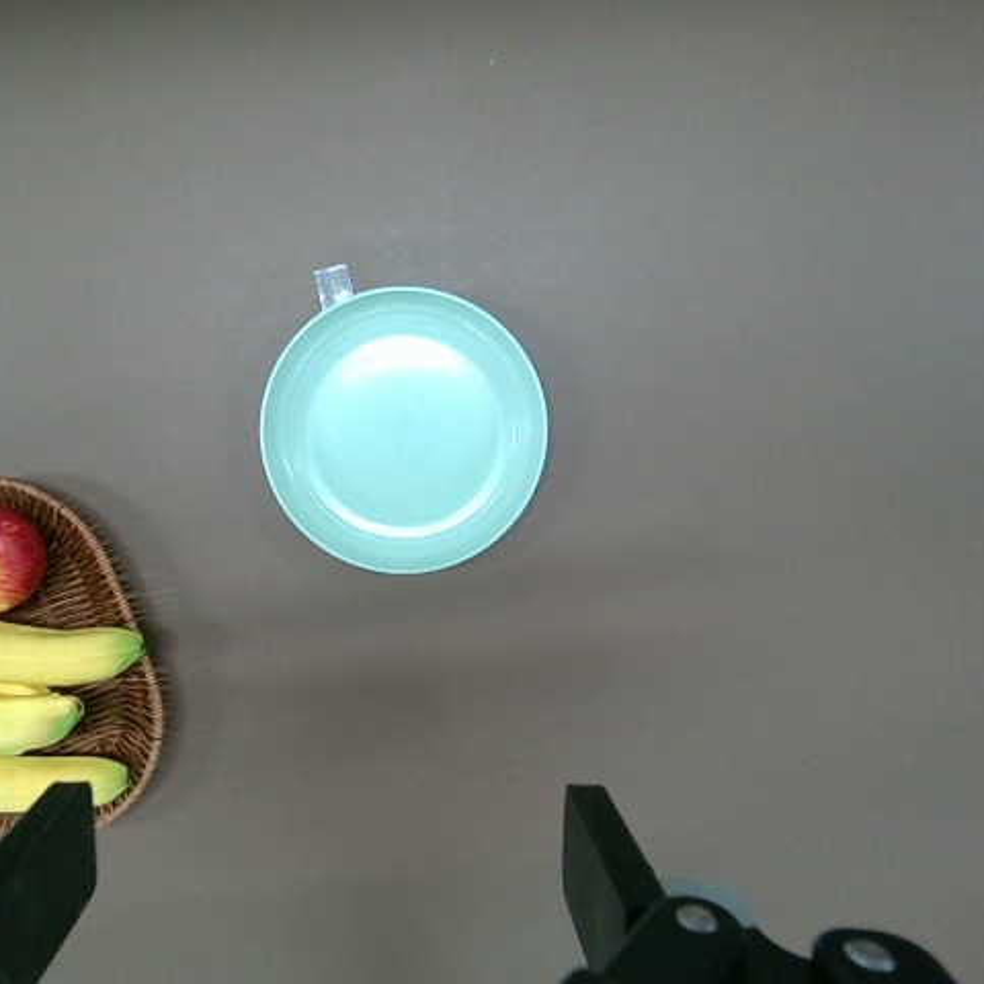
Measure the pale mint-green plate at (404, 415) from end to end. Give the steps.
Actual size ~ 19.7 cm
Edges: (261, 430), (546, 430)
Size in the image = 546 - 261 = 285 px
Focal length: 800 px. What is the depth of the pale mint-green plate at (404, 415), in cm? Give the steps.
Depth = focal length * actual size / size in the image = 800 * 19.7 / 285 = 55.3 cm
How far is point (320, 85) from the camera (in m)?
0.546
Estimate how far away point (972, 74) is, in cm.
52.4
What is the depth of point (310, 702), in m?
0.598
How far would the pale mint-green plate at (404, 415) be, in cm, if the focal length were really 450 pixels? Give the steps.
Depth = focal length * actual size / size in the image = 450 * 19.7 / 285 = 31.1 cm
